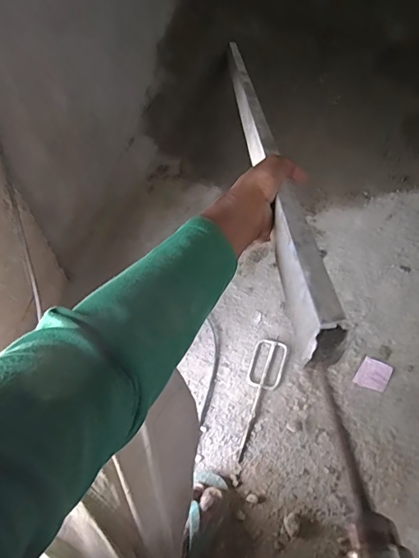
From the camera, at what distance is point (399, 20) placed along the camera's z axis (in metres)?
1.50

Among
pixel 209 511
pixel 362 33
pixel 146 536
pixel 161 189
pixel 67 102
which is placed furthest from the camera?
pixel 362 33

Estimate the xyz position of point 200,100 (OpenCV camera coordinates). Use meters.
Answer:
(-0.028, -0.565, 1.386)

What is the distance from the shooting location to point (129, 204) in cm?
117.3

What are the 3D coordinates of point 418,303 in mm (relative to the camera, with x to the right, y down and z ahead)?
(440, 52, 920)

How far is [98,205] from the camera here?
1119 millimetres

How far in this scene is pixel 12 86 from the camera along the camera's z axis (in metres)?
0.79

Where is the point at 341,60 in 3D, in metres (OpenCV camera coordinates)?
(0.448, -0.741, 1.480)

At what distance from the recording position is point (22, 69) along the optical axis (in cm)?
80.6

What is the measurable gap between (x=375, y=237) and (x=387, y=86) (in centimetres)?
62.4

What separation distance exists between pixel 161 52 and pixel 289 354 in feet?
4.09

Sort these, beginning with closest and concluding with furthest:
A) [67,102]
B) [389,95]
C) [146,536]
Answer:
[146,536] → [67,102] → [389,95]

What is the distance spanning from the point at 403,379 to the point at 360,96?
92.6 centimetres

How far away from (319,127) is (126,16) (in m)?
0.65

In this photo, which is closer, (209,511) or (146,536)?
(146,536)

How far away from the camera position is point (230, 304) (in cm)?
93.8

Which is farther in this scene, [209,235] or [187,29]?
[187,29]

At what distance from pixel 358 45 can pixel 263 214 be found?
136.4 centimetres

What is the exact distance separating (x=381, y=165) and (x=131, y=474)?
1049 millimetres

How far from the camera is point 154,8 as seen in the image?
4.620 feet

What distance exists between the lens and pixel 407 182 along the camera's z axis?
1.12 m

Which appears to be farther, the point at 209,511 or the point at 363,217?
the point at 363,217

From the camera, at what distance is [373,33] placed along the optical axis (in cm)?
153.8
